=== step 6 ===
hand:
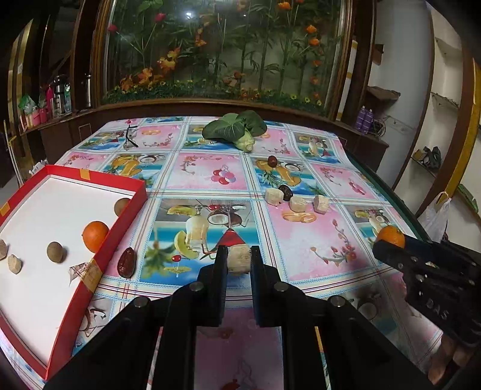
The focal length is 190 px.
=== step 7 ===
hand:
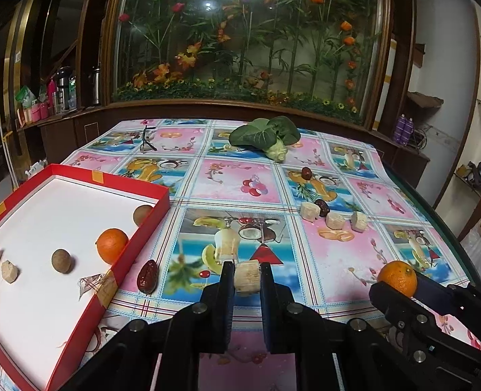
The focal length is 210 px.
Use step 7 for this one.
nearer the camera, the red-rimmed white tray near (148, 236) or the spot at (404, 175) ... red-rimmed white tray near (148, 236)
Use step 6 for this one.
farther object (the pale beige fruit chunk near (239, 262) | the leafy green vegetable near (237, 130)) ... leafy green vegetable
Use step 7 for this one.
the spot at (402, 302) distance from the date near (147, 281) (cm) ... 17.6
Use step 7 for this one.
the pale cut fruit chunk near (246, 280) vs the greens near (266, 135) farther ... greens
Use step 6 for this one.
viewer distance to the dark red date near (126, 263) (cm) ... 13.6
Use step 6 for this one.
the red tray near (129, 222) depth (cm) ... 18.3
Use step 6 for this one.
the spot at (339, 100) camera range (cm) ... 106.7
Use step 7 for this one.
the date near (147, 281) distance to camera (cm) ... 14.1
